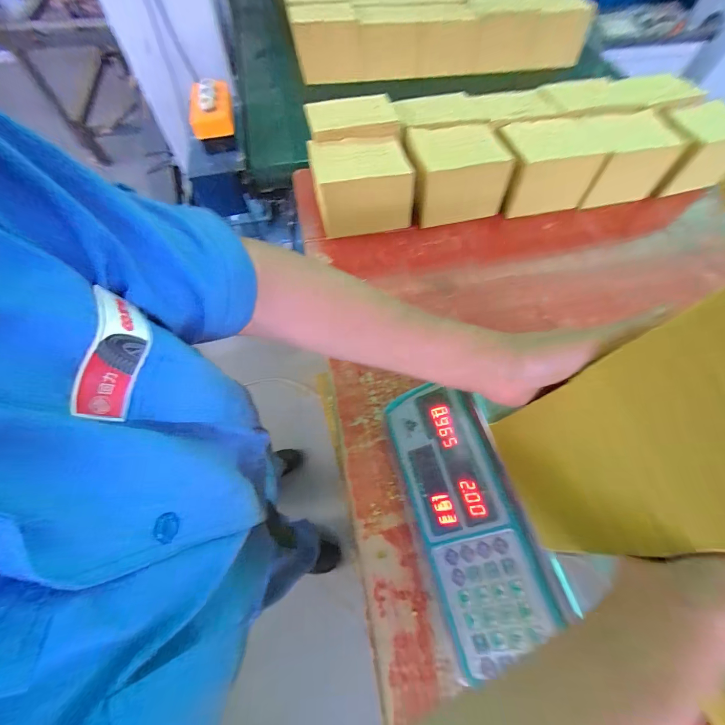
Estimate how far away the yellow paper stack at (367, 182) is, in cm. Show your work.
Opposite edges: (313, 187), (414, 187)
Physical size ≈ 19.3 cm
Size in pixels = 414 − 313 = 101 px
Focal length ≈ 320 px
Distance = focal length × physical size / size in pixels = 320 × 19.3 / 101 = 61.1 cm
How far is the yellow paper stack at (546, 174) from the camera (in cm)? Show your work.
Opposite edges: (510, 149), (607, 150)
Physical size ≈ 19.7 cm
Size in pixels = √((607 − 510)² + (150 − 149)²) = 97 px
Distance = focal length × physical size / size in pixels = 320 × 19.7 / 97 = 65.0 cm
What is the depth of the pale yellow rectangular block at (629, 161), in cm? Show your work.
Opposite edges: (580, 208), (686, 142)
Physical size ≈ 26.3 cm
Size in pixels = √((686 − 580)² + (208 − 142)²) = 125 px
Distance = focal length × physical size / size in pixels = 320 × 26.3 / 125 = 67.3 cm
